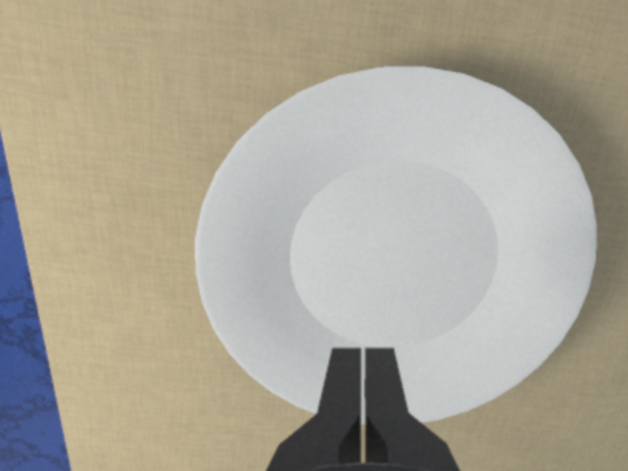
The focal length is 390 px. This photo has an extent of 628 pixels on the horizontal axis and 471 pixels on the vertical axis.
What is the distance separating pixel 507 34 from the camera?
17.1 centimetres

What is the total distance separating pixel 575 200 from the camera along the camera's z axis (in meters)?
0.176

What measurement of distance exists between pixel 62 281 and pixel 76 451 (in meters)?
0.139

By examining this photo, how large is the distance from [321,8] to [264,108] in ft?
0.172

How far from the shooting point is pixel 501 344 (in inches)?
8.73

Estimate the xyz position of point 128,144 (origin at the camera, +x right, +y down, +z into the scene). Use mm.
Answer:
(-91, -46, 212)

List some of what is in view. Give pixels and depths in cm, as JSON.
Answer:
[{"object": "plate", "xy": [396, 238], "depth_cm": 21.3}]

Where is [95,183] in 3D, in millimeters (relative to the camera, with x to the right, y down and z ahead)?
(-110, -27, 222)

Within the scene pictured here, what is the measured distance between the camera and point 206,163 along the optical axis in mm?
211

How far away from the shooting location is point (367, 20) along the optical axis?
17.6cm

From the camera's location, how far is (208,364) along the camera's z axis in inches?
10.39

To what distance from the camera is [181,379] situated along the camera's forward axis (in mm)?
271

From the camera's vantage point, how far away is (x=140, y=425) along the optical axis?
11.42 inches

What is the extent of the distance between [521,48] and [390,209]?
0.327ft
